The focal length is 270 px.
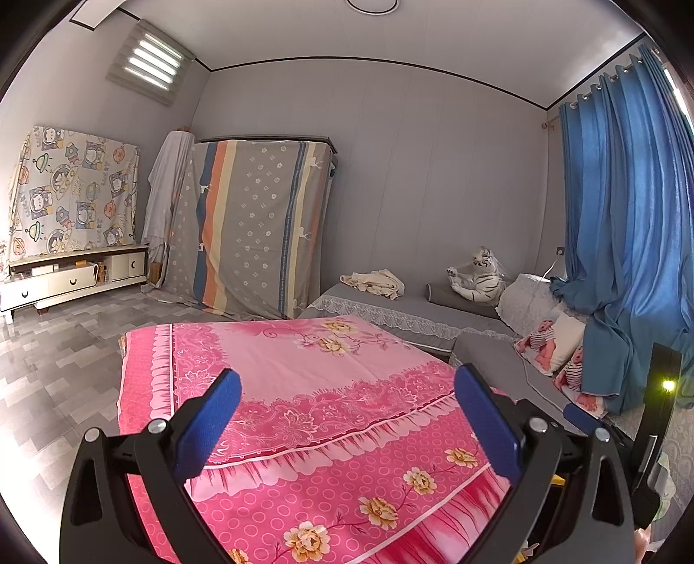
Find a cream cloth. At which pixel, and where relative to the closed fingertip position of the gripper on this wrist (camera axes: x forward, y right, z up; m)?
(377,282), offset (1.998, 0.236, 0.135)

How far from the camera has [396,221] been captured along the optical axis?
2.452 m

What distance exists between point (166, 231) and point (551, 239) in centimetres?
397.5

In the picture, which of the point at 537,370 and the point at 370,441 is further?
the point at 537,370

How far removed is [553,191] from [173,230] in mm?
3979

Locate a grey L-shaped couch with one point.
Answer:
(417, 308)

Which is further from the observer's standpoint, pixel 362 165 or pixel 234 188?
pixel 362 165

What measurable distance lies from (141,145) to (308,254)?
2360mm

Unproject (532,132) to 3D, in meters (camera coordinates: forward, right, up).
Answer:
(2.033, 2.065, 1.821)

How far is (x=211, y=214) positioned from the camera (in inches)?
85.94

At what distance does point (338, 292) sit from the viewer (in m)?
1.899

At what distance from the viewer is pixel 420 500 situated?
0.800 ft

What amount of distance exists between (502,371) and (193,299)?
2598 mm

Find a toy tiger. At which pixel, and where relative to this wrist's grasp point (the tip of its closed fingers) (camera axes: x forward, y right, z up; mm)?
(481, 277), offset (2086, 1212, 188)

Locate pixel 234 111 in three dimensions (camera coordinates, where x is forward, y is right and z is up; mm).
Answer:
(2450, -1373, 2216)

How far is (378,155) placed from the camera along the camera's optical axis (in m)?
2.361

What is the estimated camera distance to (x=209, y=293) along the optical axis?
2.292 meters

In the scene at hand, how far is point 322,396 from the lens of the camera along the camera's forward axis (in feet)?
1.550

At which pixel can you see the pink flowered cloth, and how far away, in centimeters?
(312, 390), 48.4 centimeters

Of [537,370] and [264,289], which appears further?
[264,289]

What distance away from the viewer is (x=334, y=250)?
2.580m

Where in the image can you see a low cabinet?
(73,277)
